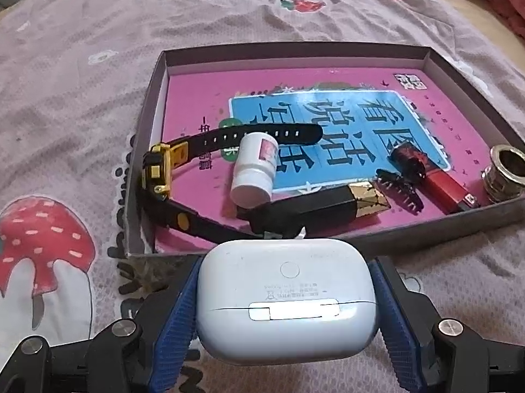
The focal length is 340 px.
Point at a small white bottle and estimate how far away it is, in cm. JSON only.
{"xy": [255, 166], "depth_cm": 20.4}
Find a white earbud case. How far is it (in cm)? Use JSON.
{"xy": [295, 301], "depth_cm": 9.3}
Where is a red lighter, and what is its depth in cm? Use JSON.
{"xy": [409, 159], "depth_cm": 23.6}
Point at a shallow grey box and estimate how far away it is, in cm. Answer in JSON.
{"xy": [310, 53], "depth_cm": 33.4}
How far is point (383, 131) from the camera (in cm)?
27.8
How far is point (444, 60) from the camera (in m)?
0.33
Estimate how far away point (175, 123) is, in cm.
26.5
